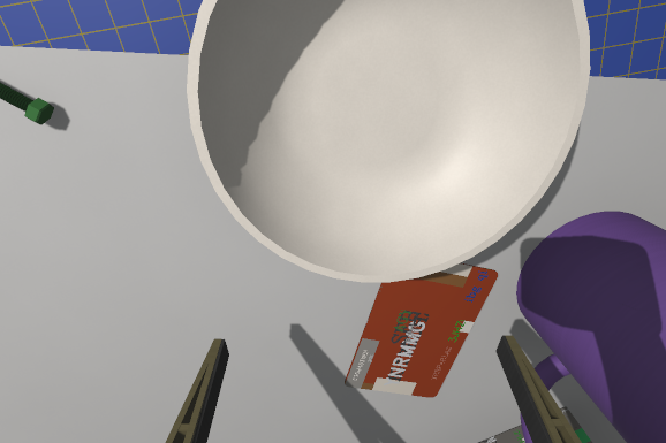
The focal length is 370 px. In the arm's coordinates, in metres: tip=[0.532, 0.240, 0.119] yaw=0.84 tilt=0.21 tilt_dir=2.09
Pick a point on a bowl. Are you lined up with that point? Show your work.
Bowl: pixel (386, 93)
Going straight down, the gripper lands at: (350, 280)
Error right in the picture ~ 0.012 m
Error up in the picture ~ 0.084 m
Picture right, in the arm's axes = (cos(yaw), sin(yaw)) = (cos(0.84), sin(0.84)) = (0.667, 0.745)
Picture up, in the arm's axes = (-sin(yaw), cos(yaw)) = (-0.745, 0.667)
Move = error right * picture right + error up * picture up = 0.012 * (0.667, 0.745) + 0.084 * (-0.745, 0.667) = (-0.055, 0.065) m
New position = tip + move = (0.532, 0.240) + (-0.055, 0.065) = (0.477, 0.305) m
Length of the move = sqrt((-0.055)**2 + 0.065**2) = 0.085 m
Lined up (within 0.02 m)? 0.085 >= 0.02, so no
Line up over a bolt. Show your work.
Bolt: pixel (17, 99)
Going straight down, the gripper lands at: (350, 280)
Error right in the picture ~ -0.114 m
Error up in the picture ~ 0.085 m
Picture right, in the arm's axes = (cos(yaw), sin(yaw)) = (cos(0.84), sin(0.84)) = (0.667, 0.745)
Picture up, in the arm's axes = (-sin(yaw), cos(yaw)) = (-0.745, 0.667)
Move = error right * picture right + error up * picture up = -0.114 * (0.667, 0.745) + 0.085 * (-0.745, 0.667) = (-0.139, -0.028) m
New position = tip + move = (0.532, 0.240) + (-0.139, -0.028) = (0.393, 0.212) m
Length of the move = sqrt((-0.139)**2 + (-0.028)**2) = 0.142 m
Lined up before moving (within 0.02 m)? 0.142 >= 0.02, so no
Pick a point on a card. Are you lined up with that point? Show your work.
Card: pixel (418, 330)
Going straight down, the gripper lands at: (350, 280)
Error right in the picture ~ 0.034 m
Error up in the picture ~ -0.032 m
Picture right, in the arm's axes = (cos(yaw), sin(yaw)) = (cos(0.84), sin(0.84)) = (0.667, 0.745)
Picture up, in the arm's axes = (-sin(yaw), cos(yaw)) = (-0.745, 0.667)
Move = error right * picture right + error up * picture up = 0.034 * (0.667, 0.745) + (-0.032) * (-0.745, 0.667) = (0.047, 0.004) m
New position = tip + move = (0.532, 0.240) + (0.047, 0.004) = (0.579, 0.244) m
Length of the move = sqrt(0.047**2 + 0.004**2) = 0.047 m
Lined up (within 0.02 m)? 0.047 >= 0.02, so no
